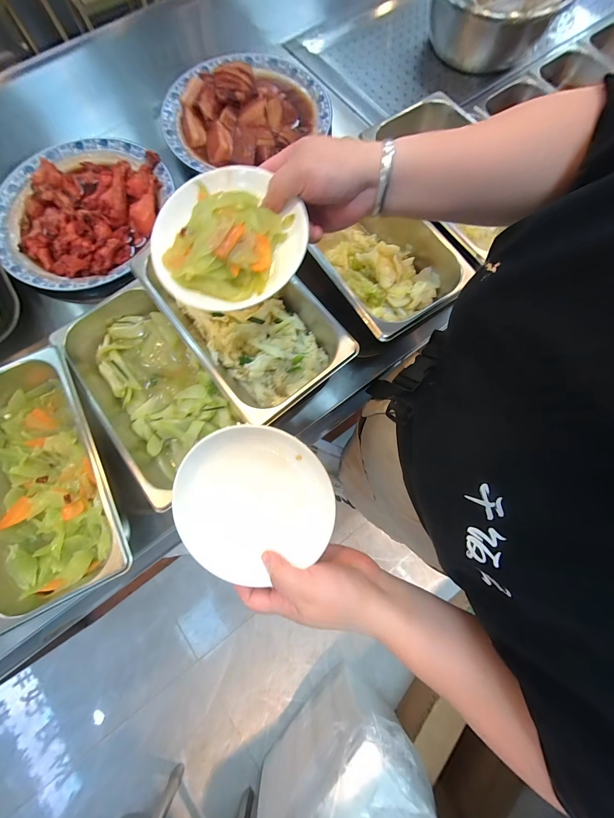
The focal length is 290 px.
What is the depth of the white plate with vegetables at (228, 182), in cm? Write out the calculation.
Edges: (150, 237), (309, 237)
Physical size ≈ 14.7 cm
Size in pixels = 309 - 150 = 159 px
Distance from the camera = focal length · physical size / size in pixels = 290 · 14.7 / 159 = 26.8 cm
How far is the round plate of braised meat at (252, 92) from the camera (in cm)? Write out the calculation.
Edges: (161, 124), (330, 99)
Physical size ≈ 35.9 cm
Size in pixels = √((330 - 161)² + (124 - 99)²) = 171 px
Distance from the camera = focal length · physical size / size in pixels = 290 · 35.9 / 171 = 60.9 cm
